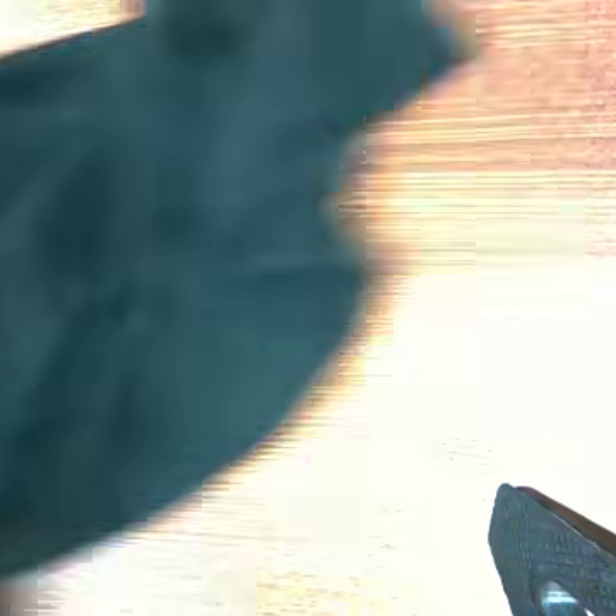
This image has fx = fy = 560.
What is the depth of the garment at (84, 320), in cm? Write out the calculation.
Real size ≈ 25.1 cm
Endpoints: (46, 44), (113, 532)
Apparent size = √((113 − 46)² + (532 − 44)²) = 493 px
Distance = focal length × real size ÷ apparent size = 560 × 25.1 ÷ 493 = 28.5 cm
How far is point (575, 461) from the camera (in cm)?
24.0
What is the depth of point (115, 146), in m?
0.276
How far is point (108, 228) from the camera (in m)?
0.273
